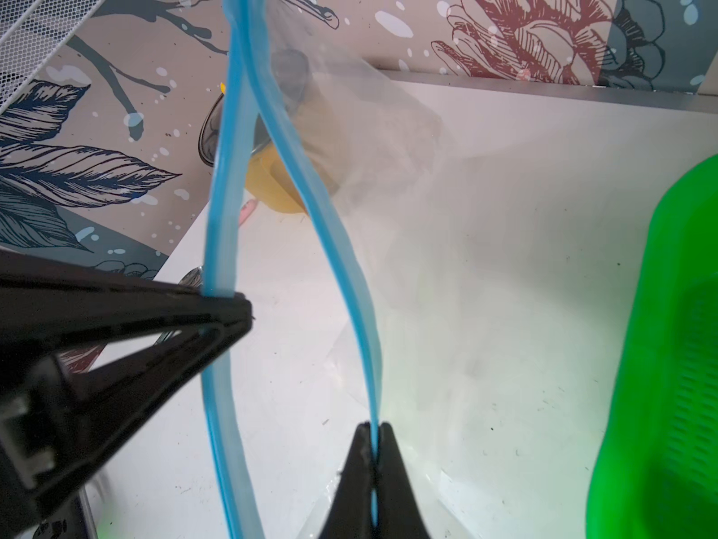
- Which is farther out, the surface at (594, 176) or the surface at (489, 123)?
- The surface at (489, 123).
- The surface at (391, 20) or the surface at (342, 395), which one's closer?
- The surface at (342, 395).
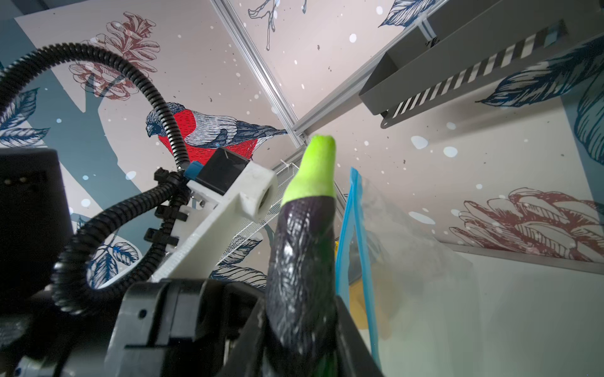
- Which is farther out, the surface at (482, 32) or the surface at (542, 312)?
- The surface at (542, 312).
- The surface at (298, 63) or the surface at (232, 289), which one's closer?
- The surface at (232, 289).
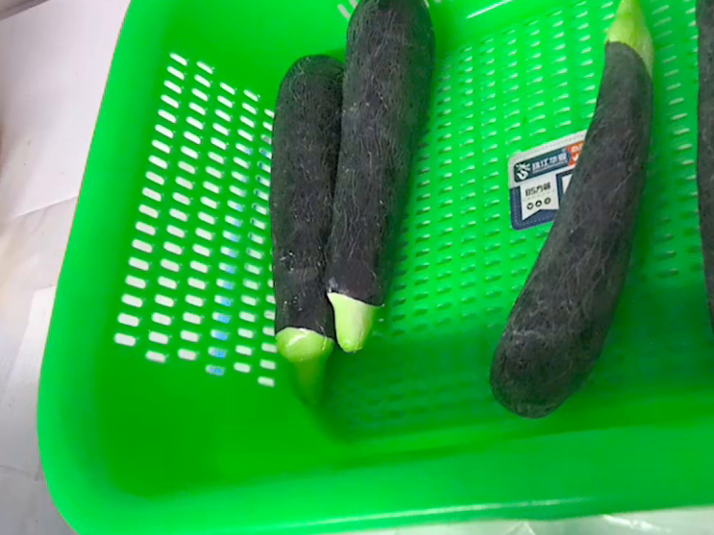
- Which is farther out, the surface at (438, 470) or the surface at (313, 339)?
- The surface at (313, 339).
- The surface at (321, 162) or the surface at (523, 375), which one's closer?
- The surface at (523, 375).
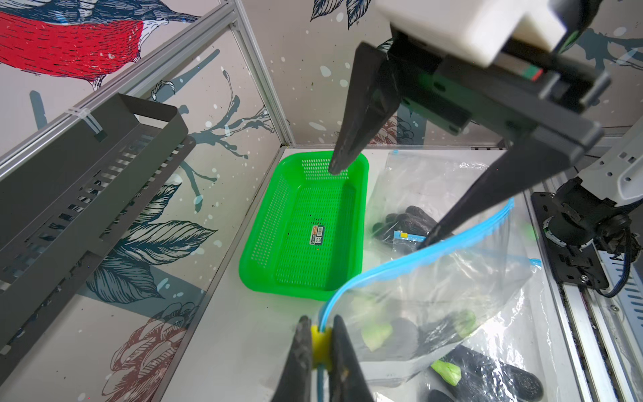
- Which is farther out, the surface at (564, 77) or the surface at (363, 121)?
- The surface at (363, 121).
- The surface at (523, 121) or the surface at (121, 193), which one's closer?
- The surface at (523, 121).
